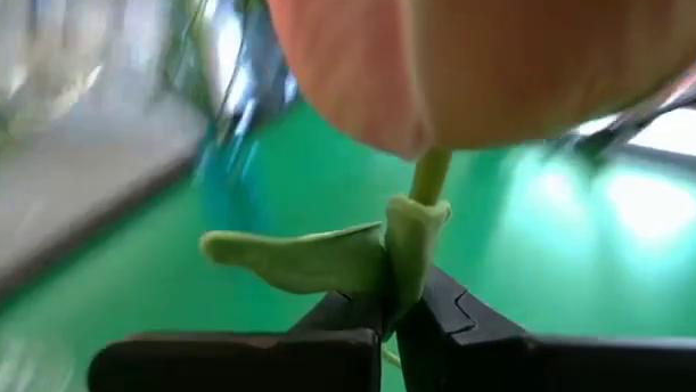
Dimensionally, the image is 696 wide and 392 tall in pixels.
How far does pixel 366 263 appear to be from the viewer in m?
0.08

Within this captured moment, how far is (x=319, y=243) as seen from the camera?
0.253 feet

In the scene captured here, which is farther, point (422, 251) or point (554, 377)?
point (422, 251)

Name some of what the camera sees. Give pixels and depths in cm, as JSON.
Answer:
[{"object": "stem", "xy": [431, 178], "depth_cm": 7.7}]

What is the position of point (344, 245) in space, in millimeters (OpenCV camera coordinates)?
(-1, 11, 79)

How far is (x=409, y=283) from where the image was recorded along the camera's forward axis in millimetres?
79

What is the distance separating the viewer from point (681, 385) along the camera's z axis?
0.04m

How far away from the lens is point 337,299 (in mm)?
72

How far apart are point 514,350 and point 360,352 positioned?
0.79 inches

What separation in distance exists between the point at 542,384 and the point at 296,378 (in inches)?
0.99

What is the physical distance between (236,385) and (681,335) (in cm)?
48.8

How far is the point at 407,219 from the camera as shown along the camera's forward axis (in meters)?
0.08

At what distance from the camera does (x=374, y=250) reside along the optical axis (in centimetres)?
8.2

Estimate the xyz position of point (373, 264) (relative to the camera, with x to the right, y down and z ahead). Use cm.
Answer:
(0.6, 1.5, 8.1)

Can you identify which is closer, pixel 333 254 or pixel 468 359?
pixel 468 359

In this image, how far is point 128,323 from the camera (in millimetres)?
369
